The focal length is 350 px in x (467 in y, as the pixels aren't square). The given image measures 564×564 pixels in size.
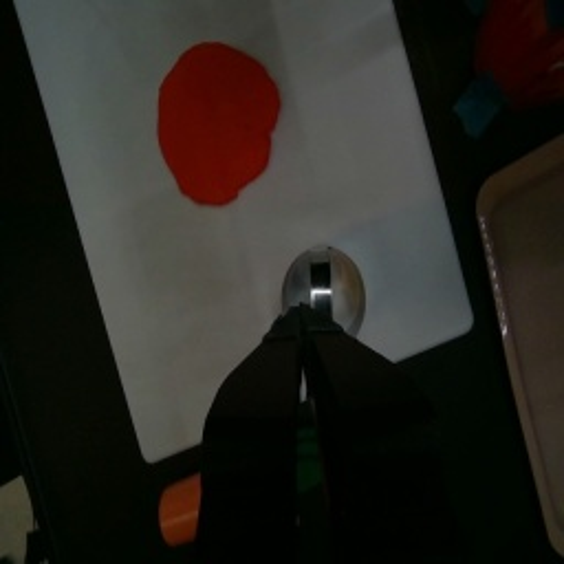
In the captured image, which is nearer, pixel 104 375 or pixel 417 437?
pixel 417 437

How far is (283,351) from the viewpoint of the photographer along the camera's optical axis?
103 mm

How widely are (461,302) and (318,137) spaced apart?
135 millimetres

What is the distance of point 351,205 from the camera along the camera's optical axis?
0.249 metres

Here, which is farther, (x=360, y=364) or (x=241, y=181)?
(x=241, y=181)

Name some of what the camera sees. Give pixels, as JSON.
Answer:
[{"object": "cutter", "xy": [322, 283]}]

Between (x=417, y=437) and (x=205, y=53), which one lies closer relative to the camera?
(x=417, y=437)

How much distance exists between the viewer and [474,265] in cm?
24.3

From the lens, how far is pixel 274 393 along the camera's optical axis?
0.083 metres

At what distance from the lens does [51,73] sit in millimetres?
279

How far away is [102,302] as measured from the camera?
0.912 feet

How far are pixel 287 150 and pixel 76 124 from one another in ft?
0.572

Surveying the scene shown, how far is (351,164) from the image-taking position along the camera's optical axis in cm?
24.8

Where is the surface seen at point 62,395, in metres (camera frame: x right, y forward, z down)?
(-0.182, 0.287, 0.071)

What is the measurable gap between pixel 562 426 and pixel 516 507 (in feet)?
0.177

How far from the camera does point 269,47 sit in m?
0.254

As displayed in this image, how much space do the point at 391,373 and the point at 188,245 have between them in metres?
0.209

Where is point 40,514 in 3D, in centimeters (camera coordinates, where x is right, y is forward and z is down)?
(-20.5, 29.3, 14.9)
